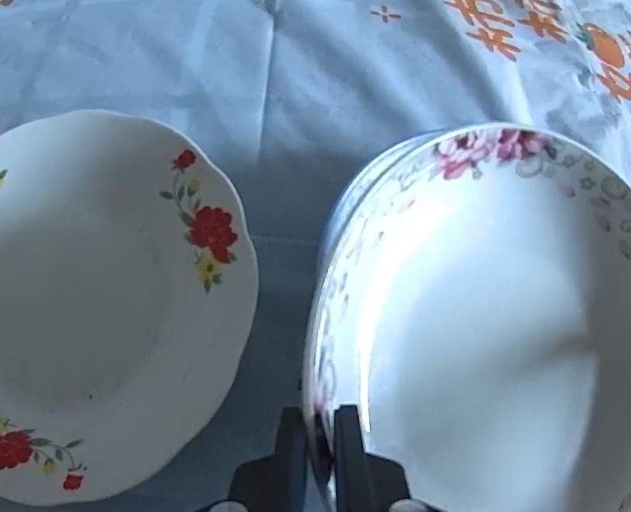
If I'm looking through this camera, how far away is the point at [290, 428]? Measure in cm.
about 10.7 cm

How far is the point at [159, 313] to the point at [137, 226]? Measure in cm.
about 4.5 cm

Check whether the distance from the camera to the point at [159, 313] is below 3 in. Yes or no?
no

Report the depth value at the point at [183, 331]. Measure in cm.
about 19.3 cm

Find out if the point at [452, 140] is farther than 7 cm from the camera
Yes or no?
yes

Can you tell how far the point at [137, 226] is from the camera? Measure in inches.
about 8.5 in

